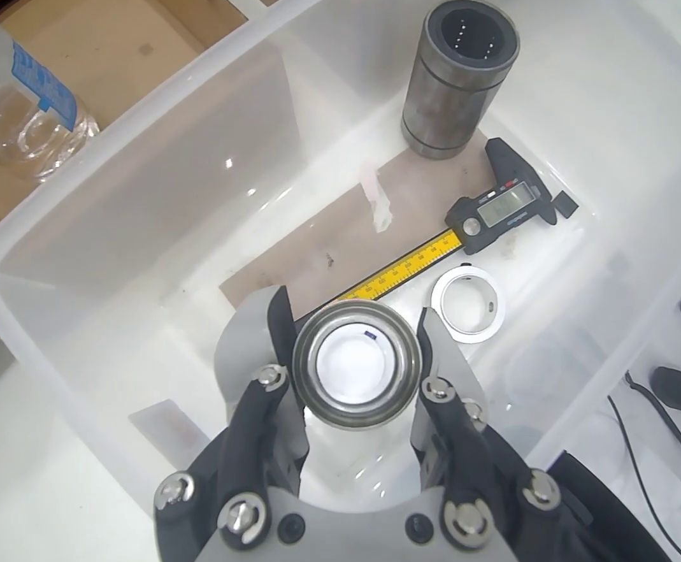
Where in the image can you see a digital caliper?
(495, 208)

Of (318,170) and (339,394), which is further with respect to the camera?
(318,170)

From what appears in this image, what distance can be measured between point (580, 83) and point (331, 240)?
24.1 cm

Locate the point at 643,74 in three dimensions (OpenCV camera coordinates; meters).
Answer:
(0.258, -0.180, 0.241)

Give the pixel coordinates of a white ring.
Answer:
(469, 295)

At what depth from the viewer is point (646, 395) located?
0.82 meters

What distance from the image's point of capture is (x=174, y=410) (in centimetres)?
18.3

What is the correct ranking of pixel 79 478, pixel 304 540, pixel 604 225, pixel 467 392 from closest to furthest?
pixel 304 540 → pixel 467 392 → pixel 79 478 → pixel 604 225

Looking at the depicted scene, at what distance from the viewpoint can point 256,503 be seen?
2.26 inches

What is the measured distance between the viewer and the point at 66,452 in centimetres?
18.1

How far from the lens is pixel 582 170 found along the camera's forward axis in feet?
0.73

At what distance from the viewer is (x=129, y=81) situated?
0.24 metres

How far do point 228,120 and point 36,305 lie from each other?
11.5cm

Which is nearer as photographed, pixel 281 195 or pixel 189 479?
pixel 189 479

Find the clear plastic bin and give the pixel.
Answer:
(145,135)

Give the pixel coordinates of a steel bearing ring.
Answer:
(356, 361)

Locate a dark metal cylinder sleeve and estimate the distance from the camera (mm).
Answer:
(457, 78), 161 mm

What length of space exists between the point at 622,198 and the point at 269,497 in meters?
0.29

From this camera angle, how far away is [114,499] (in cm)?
17.5

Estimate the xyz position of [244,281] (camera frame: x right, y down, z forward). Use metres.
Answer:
(-0.062, 0.001, 0.202)

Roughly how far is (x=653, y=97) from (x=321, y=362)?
0.35 m

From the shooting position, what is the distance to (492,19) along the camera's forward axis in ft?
0.53
